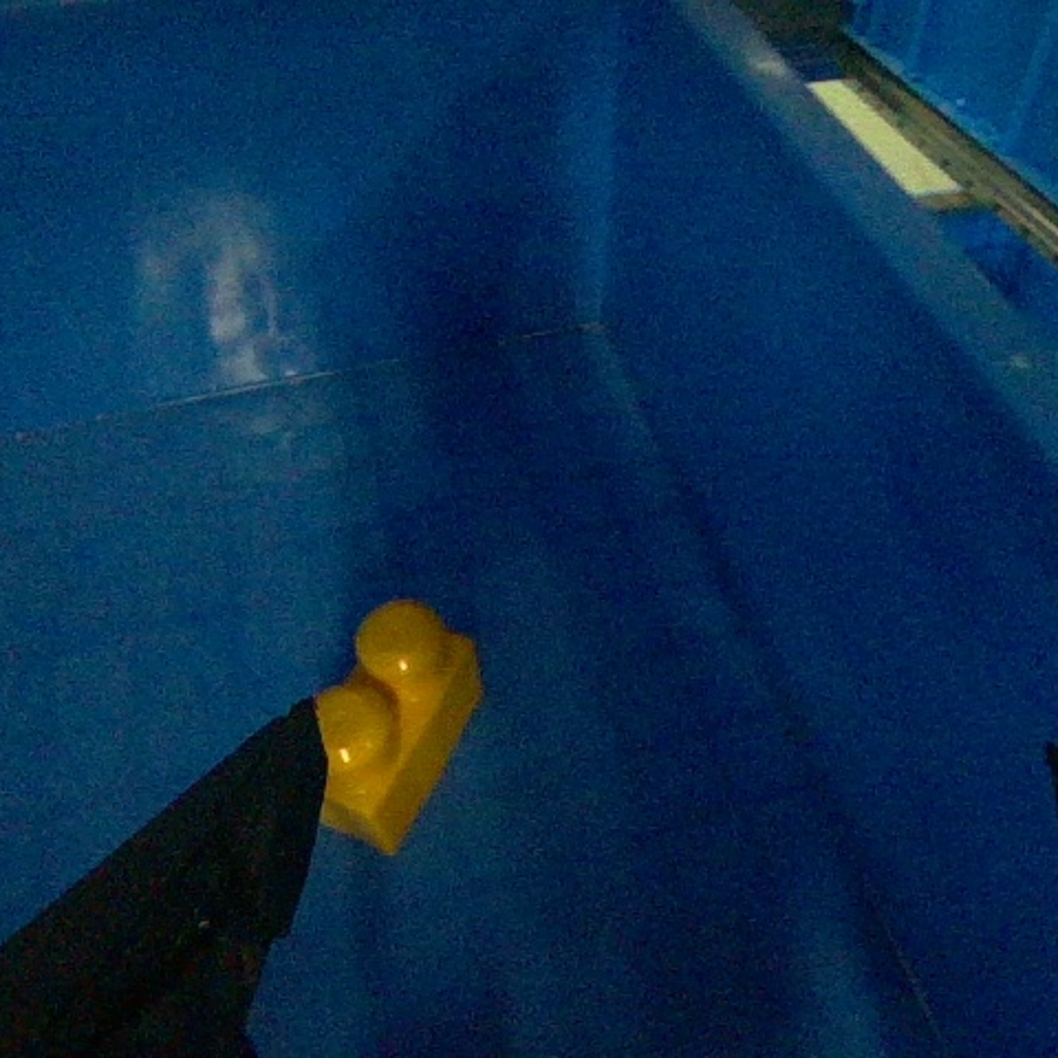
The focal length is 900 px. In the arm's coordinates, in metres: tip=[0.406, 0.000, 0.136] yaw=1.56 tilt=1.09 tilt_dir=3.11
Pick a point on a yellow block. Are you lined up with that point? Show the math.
Yellow block: at (395, 715)
Where the gripper would land if lowered straight down: (630, 964)
Gap right in the picture: about -0.067 m
Gap up in the picture: about 0.062 m
Picture right, in the arm's axes = (cos(yaw), sin(yaw)) = (cos(1.56), sin(1.56)) = (0.011, 1.000)
Picture up, in the arm's axes = (-sin(yaw), cos(yaw)) = (-1.000, 0.011)
Move = gap right * picture right + gap up * picture up = -0.067 * (0.011, 1.000) + 0.062 * (-1.000, 0.011) = (-0.063, -0.066) m
Target = tip + move = (0.406, 0.000) + (-0.063, -0.066) = (0.343, -0.066) m
Length of the move = sqrt((-0.063)^2 + (-0.066)^2) = 0.091 m
Lined up (within 0.02 m)? 0.091 >= 0.02, so no
